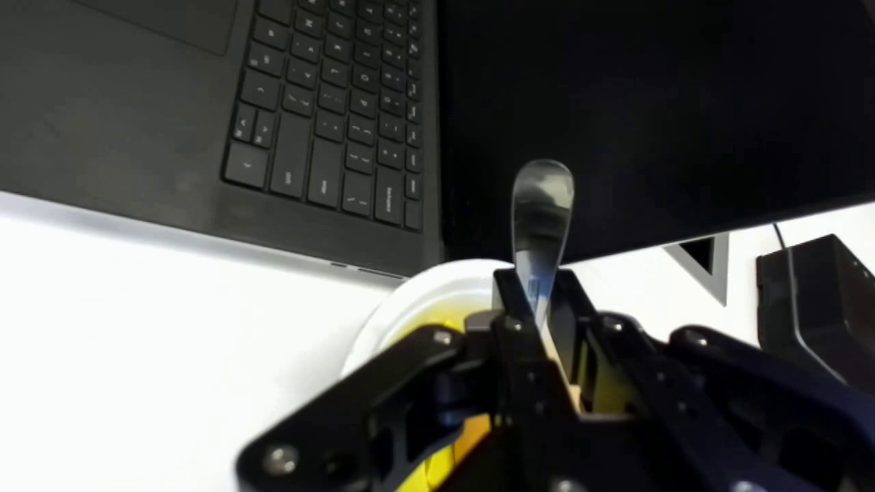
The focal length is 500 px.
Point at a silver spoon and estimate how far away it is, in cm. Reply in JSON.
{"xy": [545, 180], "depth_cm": 16.4}
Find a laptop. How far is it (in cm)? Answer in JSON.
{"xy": [317, 128], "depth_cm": 26.7}
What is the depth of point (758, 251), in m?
0.551
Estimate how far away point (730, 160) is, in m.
0.227
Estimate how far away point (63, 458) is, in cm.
17.0
